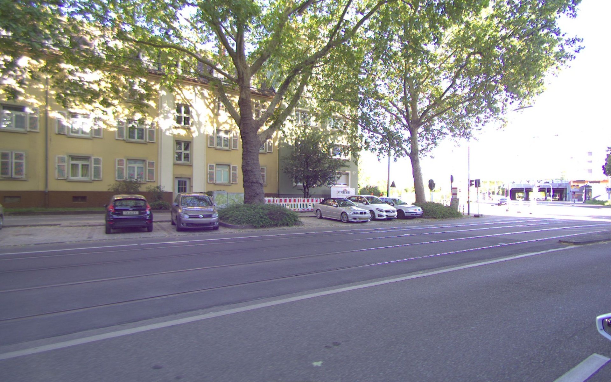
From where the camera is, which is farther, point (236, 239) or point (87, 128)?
point (87, 128)

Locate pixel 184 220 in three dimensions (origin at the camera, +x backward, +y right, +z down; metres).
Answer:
(-12.86, -5.07, 1.06)

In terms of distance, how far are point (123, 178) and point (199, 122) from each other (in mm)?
7130

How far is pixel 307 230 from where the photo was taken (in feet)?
41.6

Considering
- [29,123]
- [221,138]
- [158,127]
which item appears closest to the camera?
[29,123]

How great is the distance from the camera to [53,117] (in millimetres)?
21153

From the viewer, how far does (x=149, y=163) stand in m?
24.3

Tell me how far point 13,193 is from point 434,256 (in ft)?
83.2

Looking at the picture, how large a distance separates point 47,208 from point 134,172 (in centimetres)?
596

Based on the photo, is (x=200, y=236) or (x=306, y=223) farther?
(x=306, y=223)

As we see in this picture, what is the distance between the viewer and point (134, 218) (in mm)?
12244

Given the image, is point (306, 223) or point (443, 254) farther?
point (306, 223)

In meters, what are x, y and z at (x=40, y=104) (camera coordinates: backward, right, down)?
(-20.85, -17.81, -5.70)

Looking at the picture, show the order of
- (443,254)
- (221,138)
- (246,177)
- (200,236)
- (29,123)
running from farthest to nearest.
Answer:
1. (221,138)
2. (29,123)
3. (246,177)
4. (200,236)
5. (443,254)

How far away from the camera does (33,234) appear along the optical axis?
38.6 feet

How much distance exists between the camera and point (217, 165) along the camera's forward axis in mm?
27411

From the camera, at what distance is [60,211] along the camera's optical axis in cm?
1836

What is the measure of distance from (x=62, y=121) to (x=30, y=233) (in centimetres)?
1275

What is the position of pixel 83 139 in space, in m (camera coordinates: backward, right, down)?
(-22.10, -15.86, -3.67)

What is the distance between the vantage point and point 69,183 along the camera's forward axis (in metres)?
21.7

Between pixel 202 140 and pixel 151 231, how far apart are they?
49.7 feet

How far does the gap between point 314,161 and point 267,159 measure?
550cm

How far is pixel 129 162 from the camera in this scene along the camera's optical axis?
23864mm
